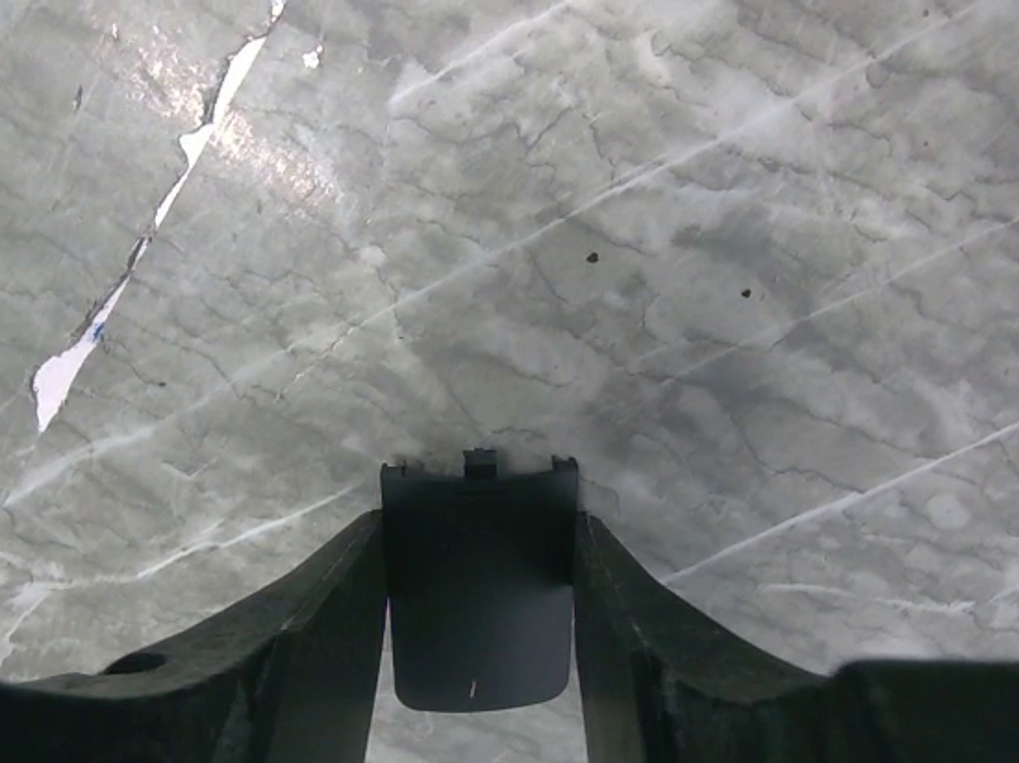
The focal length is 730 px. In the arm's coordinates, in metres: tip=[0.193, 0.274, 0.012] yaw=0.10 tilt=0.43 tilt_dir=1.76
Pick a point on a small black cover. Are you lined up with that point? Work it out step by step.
Small black cover: at (477, 639)
Spot straight below the gripper: (478, 530)
Error right in the image ≈ 0.000 m
Error up in the image ≈ -0.021 m
Image right, in the arm's axes = (cos(yaw), sin(yaw)) = (cos(0.10), sin(0.10)) = (0.995, 0.100)
Image up, in the arm's axes = (-sin(yaw), cos(yaw)) = (-0.100, 0.995)
Move = error right × image right + error up × image up = 0.000 × (0.995, 0.100) + (-0.021) × (-0.100, 0.995) = (0.002, -0.021) m
Target = tip + move = (0.193, 0.274) + (0.002, -0.021) = (0.195, 0.253) m
Length of the move = √(0.002² + (-0.021)²) = 0.021 m
Lined up (within 0.02 m)? 0.021 ≥ 0.02, so no
